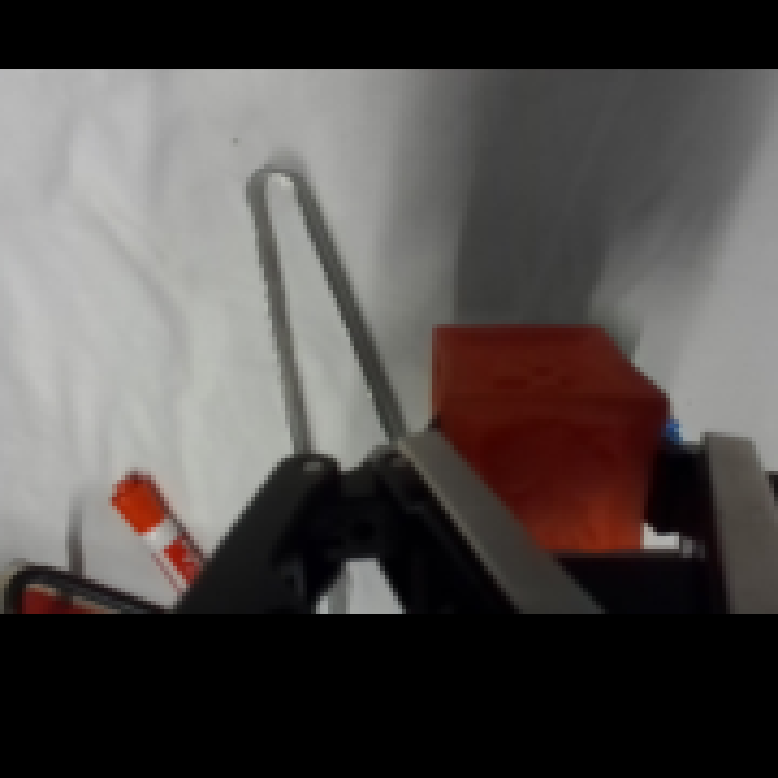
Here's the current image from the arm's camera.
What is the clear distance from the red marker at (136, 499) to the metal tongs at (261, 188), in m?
0.080
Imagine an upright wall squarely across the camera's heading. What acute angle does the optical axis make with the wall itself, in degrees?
23
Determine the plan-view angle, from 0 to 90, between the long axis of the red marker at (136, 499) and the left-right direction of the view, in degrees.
62
